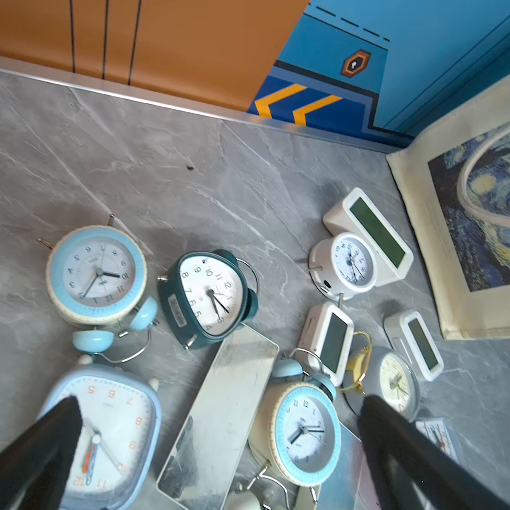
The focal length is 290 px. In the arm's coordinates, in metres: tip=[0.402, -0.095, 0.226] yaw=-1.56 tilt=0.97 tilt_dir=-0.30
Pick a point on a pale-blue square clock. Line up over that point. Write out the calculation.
Pale-blue square clock: pixel (128, 423)
Spot straight below the gripper: (141, 401)
Gap right in the image ≈ -0.007 m
Gap up in the image ≈ -0.016 m
Image right, in the arm's axes = (cos(yaw), sin(yaw)) = (cos(-1.56), sin(-1.56)) = (0.011, -1.000)
Image up, in the arm's axes = (-sin(yaw), cos(yaw)) = (1.000, 0.011)
Move = gap right · image right + gap up · image up = -0.007 · (0.011, -1.000) + (-0.016) · (1.000, 0.011) = (-0.016, 0.007) m
Goal = tip + move = (0.402, -0.095) + (-0.016, 0.007) = (0.386, -0.088) m
Length of the move = √((-0.016)² + 0.007²) = 0.017 m
Lined up already (within 0.02 m)? 0.017 < 0.02, so yes
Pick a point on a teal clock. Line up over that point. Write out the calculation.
Teal clock: pixel (207, 300)
Spot straight below the gripper: (141, 401)
Gap right in the image ≈ 0.054 m
Gap up in the image ≈ 0.084 m
Image right, in the arm's axes = (cos(yaw), sin(yaw)) = (cos(-1.56), sin(-1.56)) = (0.011, -1.000)
Image up, in the arm's axes = (-sin(yaw), cos(yaw)) = (1.000, 0.011)
Move = gap right · image right + gap up · image up = 0.054 · (0.011, -1.000) + 0.084 · (1.000, 0.011) = (0.085, -0.053) m
Goal = tip + move = (0.402, -0.095) + (0.085, -0.053) = (0.487, -0.148) m
Length of the move = √(0.085² + (-0.053)²) = 0.100 m
Lined up already (within 0.02 m)? 0.100 ≥ 0.02, so no
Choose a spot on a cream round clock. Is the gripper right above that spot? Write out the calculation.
Cream round clock: pixel (304, 435)
Spot straight below the gripper: (141, 401)
Gap right in the image ≈ 0.161 m
Gap up in the image ≈ -0.031 m
Image right, in the arm's axes = (cos(yaw), sin(yaw)) = (cos(-1.56), sin(-1.56)) = (0.011, -1.000)
Image up, in the arm's axes = (-sin(yaw), cos(yaw)) = (1.000, 0.011)
Move = gap right · image right + gap up · image up = 0.161 · (0.011, -1.000) + (-0.031) · (1.000, 0.011) = (-0.029, -0.161) m
Goal = tip + move = (0.402, -0.095) + (-0.029, -0.161) = (0.373, -0.256) m
Length of the move = √((-0.029)² + (-0.161)²) = 0.164 m
Lined up (within 0.02 m)? 0.164 ≥ 0.02, so no
